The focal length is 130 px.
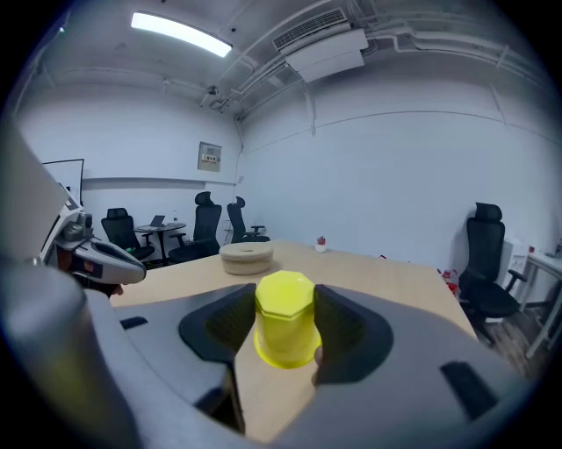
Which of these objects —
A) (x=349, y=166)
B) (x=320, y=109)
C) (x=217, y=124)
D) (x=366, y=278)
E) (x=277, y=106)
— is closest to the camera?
(x=366, y=278)

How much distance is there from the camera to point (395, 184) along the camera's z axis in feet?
3.61

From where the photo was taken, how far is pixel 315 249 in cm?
74.5

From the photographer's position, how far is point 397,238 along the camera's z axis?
113.4 centimetres

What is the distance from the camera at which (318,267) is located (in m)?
0.54

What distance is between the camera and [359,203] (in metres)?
1.36

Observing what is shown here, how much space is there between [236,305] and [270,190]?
2.23 meters

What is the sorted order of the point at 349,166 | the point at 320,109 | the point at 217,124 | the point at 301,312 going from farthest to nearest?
1. the point at 217,124
2. the point at 320,109
3. the point at 349,166
4. the point at 301,312

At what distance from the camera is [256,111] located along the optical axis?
2.30 m

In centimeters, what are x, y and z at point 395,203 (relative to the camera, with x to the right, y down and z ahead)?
(112.9, -19.7, 112.2)

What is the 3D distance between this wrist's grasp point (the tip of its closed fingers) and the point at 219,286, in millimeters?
380

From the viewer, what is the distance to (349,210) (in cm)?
143.9

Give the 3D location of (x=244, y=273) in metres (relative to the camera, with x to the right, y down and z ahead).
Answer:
(-0.153, 0.191, 0.465)

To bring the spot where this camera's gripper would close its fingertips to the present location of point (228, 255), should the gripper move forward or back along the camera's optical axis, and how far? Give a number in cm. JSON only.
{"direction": "forward", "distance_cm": 34.7}

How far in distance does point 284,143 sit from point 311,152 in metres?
0.56

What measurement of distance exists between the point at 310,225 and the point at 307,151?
1051mm

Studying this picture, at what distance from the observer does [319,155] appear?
1.62 metres

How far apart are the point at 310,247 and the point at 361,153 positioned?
126.6 centimetres

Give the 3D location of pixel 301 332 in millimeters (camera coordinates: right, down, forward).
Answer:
(13, 89, 88)

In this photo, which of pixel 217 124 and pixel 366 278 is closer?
pixel 366 278

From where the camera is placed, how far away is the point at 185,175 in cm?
194.4

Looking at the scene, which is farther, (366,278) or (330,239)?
(330,239)

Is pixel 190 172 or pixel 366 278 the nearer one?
pixel 366 278

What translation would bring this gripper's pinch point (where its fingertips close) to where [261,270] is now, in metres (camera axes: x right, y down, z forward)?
(-0.087, 0.134, 0.383)

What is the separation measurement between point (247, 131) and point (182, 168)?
1578mm

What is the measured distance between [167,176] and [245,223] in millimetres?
1701

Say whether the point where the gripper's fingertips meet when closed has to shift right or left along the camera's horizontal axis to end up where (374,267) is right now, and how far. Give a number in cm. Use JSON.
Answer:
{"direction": "right", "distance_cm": 41.3}
